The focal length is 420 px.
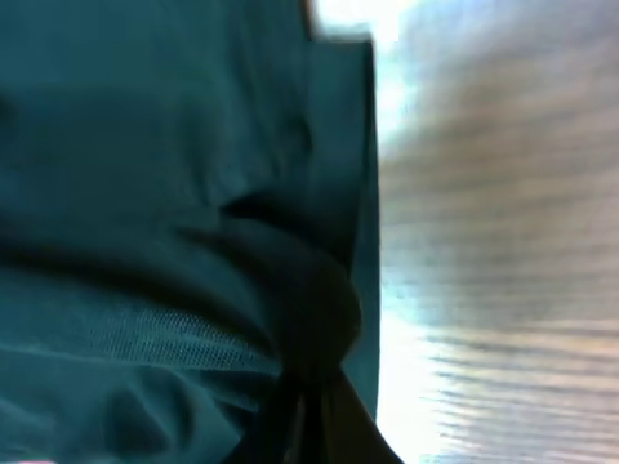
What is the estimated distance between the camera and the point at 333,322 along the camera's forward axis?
0.167 meters

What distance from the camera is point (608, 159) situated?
0.136 m

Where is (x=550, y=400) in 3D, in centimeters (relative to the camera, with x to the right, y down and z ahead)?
(10.1, 7.1, 17.4)

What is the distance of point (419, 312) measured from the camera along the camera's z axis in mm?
176

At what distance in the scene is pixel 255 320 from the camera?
0.179 m

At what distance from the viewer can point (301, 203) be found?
0.538 ft

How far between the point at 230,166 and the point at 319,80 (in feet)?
0.156

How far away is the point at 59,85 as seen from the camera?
17.6cm

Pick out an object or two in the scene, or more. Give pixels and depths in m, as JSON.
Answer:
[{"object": "fabric", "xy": [97, 193], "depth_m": 0.188}]

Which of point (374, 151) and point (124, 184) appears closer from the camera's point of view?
point (374, 151)

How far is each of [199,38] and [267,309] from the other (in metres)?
0.109

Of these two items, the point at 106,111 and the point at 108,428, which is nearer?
the point at 106,111

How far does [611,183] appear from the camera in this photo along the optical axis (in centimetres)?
13.9

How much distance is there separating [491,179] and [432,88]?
1.53 inches

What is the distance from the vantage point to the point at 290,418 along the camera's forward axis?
2.59 inches

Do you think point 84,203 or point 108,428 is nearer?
point 84,203

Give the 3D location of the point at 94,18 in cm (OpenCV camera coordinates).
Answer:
(-8.4, -8.3, 16.1)

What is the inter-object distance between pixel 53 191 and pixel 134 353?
3.36 inches
